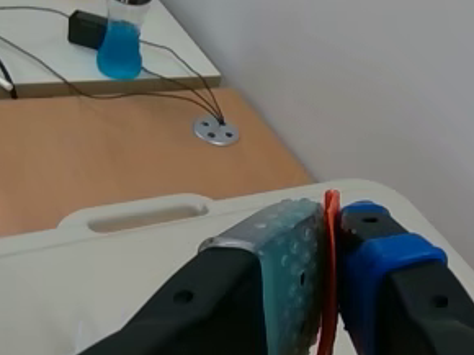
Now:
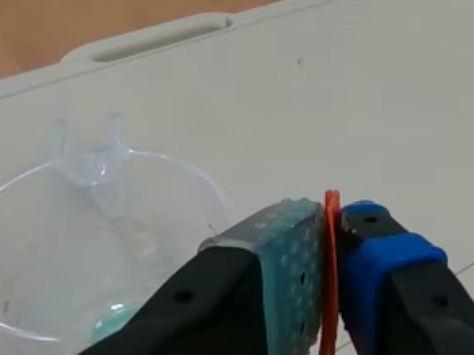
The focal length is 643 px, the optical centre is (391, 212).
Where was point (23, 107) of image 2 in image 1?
[28, 266]
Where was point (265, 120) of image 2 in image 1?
hidden
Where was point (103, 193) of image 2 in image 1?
out of view
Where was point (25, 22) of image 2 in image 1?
[6, 134]
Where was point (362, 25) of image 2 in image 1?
hidden
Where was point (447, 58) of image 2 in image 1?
hidden
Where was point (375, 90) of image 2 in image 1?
hidden
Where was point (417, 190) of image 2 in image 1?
out of view
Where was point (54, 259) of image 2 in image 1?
out of view
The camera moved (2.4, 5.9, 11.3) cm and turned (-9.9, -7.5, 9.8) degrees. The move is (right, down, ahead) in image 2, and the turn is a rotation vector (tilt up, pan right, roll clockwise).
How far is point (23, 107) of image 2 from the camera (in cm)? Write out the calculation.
In image 1: (28, 266)
Lens distortion: too large to triangulate
Depth by eye ≈ 38.5 cm
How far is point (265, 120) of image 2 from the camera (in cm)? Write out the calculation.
In image 1: hidden, so can't triangulate
Depth by eye ≈ 41.3 cm
